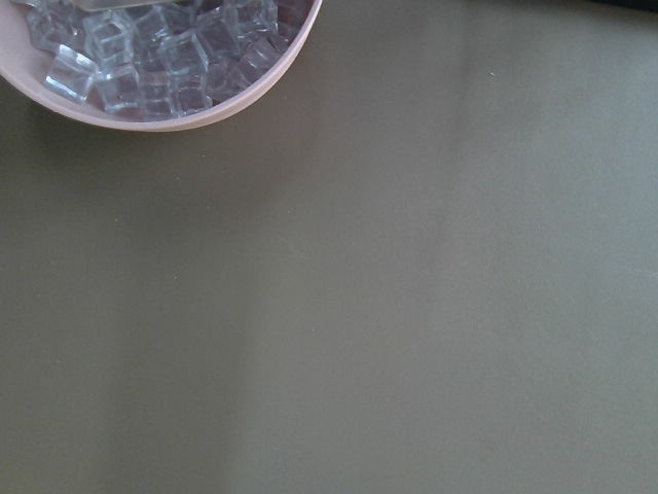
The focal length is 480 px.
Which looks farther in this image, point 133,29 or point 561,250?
point 561,250

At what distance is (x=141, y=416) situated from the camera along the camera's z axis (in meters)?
0.34

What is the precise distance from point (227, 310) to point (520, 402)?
22.0 centimetres

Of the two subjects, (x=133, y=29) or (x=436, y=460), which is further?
(x=436, y=460)

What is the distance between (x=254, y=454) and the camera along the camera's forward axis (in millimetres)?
338

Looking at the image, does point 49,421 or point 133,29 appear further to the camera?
point 49,421

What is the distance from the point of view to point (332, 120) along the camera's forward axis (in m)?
0.34

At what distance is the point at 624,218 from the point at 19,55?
15.91 inches

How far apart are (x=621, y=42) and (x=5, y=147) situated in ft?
1.47

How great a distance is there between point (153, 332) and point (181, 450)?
0.281 ft

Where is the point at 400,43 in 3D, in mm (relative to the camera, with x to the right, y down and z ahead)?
(50, -144, 341)

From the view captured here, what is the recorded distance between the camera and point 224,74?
0.922 feet

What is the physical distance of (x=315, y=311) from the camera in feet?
1.11

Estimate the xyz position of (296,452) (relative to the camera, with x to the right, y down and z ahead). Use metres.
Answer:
(-0.024, 0.147, 0.338)

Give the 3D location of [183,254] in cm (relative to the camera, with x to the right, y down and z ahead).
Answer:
(-10.4, 0.7, 33.8)

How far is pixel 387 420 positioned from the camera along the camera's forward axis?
1.113ft

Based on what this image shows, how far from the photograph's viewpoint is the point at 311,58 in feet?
1.11

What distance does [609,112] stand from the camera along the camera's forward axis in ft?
1.12

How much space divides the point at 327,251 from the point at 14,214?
0.733 feet

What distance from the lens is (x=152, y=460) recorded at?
13.28 inches

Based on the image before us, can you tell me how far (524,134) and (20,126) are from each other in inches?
14.19
